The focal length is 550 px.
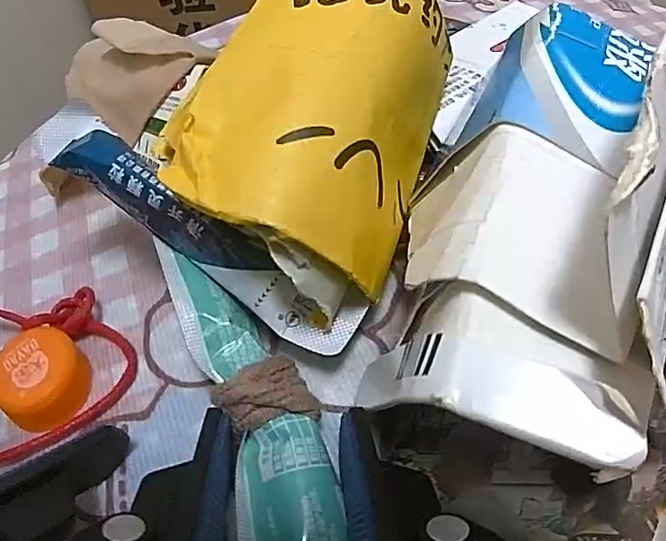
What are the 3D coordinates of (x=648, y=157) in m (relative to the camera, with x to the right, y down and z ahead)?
(0.051, -0.018, 0.077)

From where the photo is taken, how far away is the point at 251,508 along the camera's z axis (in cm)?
10.2

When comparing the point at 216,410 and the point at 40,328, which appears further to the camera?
the point at 40,328

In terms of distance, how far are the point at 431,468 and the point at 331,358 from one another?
47 millimetres

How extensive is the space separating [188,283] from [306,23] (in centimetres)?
7.1

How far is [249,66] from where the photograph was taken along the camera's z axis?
0.417 ft

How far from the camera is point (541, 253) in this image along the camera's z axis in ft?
0.300

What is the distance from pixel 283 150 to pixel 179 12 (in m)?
0.850

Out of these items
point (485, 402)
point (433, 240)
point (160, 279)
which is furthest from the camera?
point (160, 279)

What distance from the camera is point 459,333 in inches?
3.44

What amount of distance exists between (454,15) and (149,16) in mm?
741

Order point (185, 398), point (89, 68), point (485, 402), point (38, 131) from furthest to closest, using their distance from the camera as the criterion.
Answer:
point (38, 131), point (89, 68), point (185, 398), point (485, 402)

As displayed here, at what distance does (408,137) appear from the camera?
5.28 inches

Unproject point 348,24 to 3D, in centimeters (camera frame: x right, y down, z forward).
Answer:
(0.5, -6.0, 12.6)

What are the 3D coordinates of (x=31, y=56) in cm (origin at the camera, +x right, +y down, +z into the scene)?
(-50.1, -36.9, 78.6)

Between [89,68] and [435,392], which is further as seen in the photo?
[89,68]

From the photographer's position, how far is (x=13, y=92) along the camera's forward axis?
0.767 metres

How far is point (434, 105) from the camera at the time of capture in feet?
0.474

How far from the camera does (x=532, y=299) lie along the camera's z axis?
0.286 feet

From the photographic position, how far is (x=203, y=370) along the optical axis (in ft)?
0.424

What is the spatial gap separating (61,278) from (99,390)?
5.0 cm

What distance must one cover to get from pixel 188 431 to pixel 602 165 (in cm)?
11.4

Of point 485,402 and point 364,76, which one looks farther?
point 364,76
